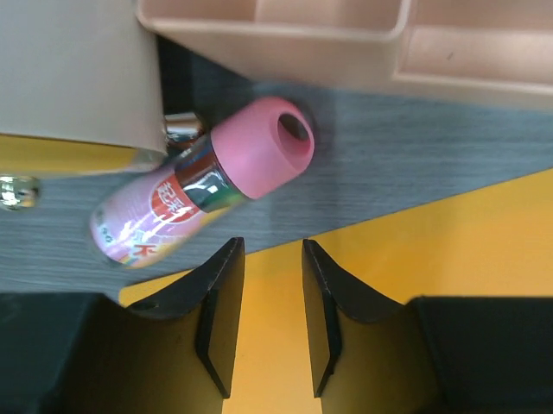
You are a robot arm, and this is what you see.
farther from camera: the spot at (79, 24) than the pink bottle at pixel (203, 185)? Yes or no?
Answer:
No
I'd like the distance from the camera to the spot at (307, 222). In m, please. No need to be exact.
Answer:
0.19 metres
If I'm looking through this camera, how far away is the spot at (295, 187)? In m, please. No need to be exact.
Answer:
0.19 metres
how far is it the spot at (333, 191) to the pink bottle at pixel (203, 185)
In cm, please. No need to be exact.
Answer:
7 centimetres
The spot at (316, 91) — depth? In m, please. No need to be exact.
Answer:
0.18 metres
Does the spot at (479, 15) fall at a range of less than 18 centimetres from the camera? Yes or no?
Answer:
Yes
